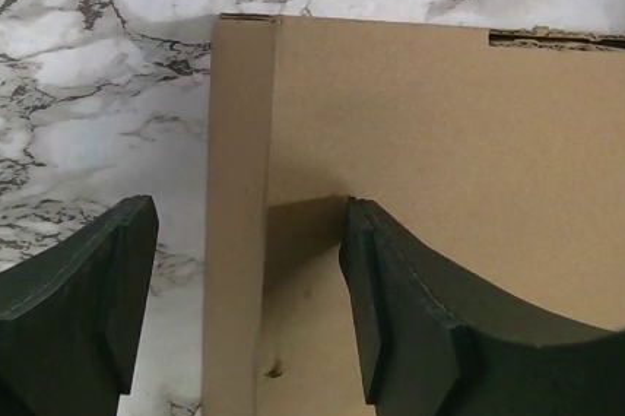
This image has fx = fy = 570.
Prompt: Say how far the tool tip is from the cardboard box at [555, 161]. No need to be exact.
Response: 95 mm, roughly.

